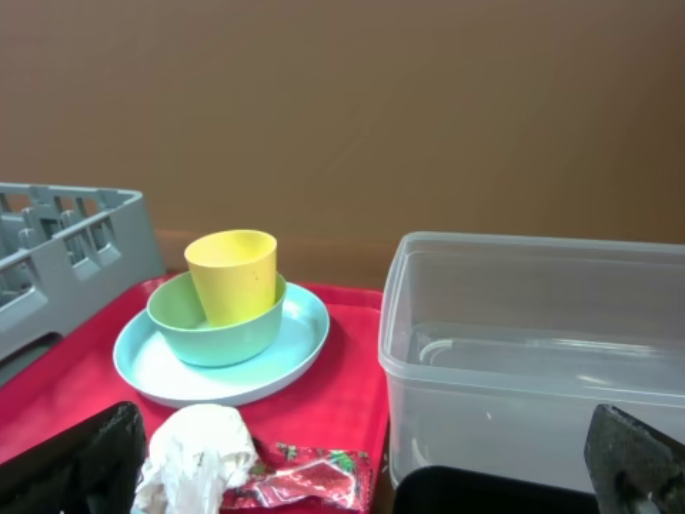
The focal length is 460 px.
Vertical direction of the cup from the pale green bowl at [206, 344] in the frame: up
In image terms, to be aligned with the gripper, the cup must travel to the right.
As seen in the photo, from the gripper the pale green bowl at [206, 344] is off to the left.
